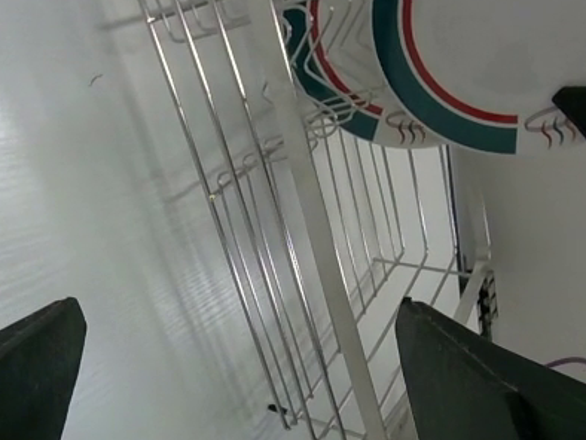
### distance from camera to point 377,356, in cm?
62.3 cm

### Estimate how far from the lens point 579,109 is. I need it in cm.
40.8 cm

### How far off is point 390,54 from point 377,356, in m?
0.330 m

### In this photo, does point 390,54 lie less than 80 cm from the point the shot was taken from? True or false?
true

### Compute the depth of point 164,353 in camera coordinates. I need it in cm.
35.1 cm

